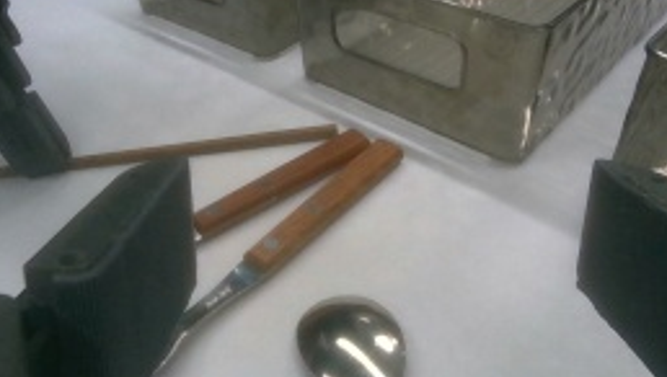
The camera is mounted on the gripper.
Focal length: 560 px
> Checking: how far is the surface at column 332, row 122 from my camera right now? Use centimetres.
31.8 cm
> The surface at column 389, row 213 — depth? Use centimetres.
26.3 cm
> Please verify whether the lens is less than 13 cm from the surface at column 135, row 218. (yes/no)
yes
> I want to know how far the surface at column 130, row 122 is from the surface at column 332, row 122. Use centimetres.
11.9 cm
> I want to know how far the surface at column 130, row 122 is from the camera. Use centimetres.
33.0 cm
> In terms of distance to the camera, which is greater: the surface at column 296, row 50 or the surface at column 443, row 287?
the surface at column 296, row 50
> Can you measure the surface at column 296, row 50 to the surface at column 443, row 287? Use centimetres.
21.4 cm
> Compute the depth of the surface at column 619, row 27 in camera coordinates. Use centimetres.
31.0 cm
